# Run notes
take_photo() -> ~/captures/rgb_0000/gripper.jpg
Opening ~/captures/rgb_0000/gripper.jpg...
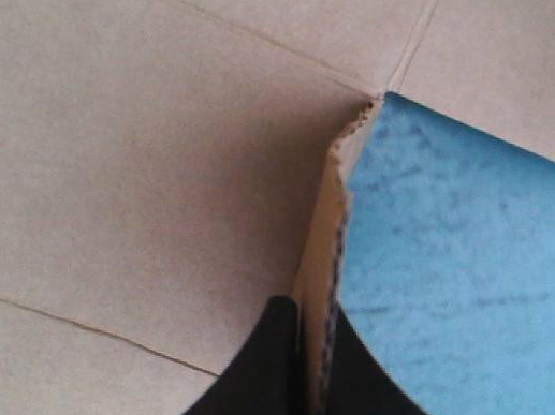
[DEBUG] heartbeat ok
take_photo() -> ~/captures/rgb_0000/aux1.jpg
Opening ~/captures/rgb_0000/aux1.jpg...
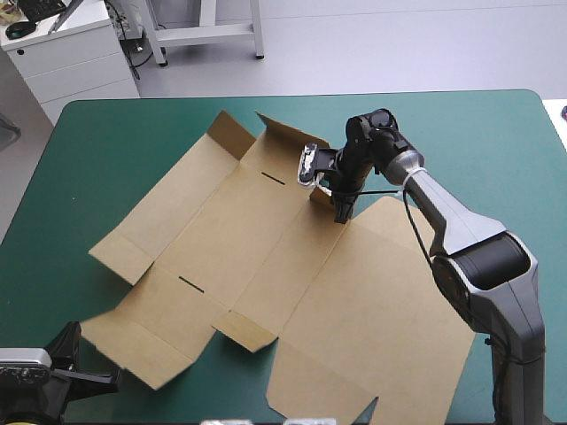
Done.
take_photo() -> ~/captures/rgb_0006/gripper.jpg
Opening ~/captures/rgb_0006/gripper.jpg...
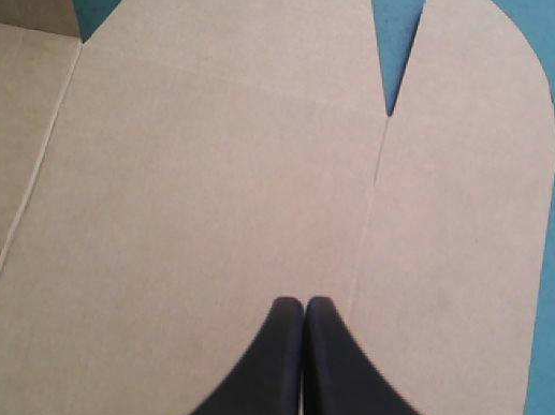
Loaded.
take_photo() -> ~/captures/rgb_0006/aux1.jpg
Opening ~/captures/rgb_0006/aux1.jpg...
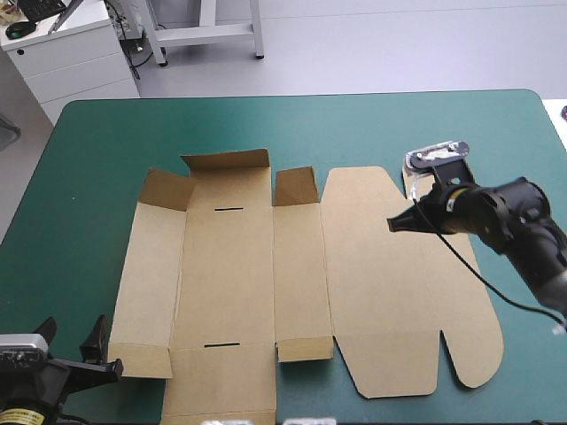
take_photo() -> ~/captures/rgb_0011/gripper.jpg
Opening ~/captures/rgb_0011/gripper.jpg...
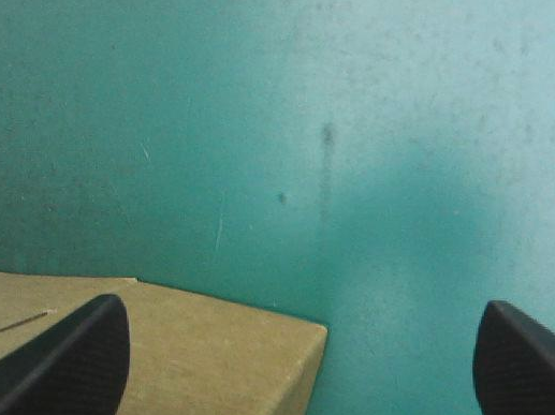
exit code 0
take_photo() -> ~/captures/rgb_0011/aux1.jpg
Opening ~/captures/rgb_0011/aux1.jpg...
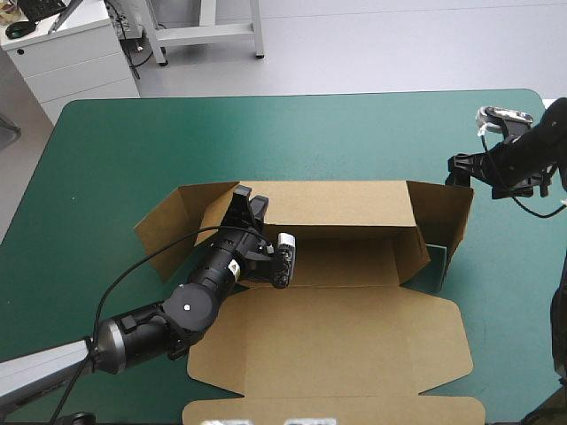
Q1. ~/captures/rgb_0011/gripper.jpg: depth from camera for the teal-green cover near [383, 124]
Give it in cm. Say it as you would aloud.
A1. Twenty-four centimetres.

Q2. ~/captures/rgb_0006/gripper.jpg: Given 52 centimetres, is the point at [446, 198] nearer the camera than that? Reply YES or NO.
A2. YES.

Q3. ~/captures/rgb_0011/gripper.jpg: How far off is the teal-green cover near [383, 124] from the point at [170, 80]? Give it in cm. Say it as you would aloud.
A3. Eleven centimetres.

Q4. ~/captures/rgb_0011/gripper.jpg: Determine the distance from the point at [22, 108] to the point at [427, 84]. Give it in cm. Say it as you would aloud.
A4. Twenty-one centimetres.

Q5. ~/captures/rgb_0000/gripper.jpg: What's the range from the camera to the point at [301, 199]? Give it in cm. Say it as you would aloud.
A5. Sixteen centimetres.

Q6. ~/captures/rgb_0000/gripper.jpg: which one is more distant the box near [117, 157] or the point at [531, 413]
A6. The point at [531, 413].

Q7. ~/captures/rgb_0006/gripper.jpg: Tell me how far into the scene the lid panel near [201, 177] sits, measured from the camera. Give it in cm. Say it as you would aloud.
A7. Thirty centimetres.

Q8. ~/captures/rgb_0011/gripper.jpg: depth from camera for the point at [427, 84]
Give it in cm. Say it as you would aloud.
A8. Twenty-three centimetres.

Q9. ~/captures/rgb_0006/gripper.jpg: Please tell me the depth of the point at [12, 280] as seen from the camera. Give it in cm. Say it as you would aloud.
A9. Twenty-eight centimetres.

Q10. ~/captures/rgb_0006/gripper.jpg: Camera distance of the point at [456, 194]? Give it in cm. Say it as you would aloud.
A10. Thirty centimetres.

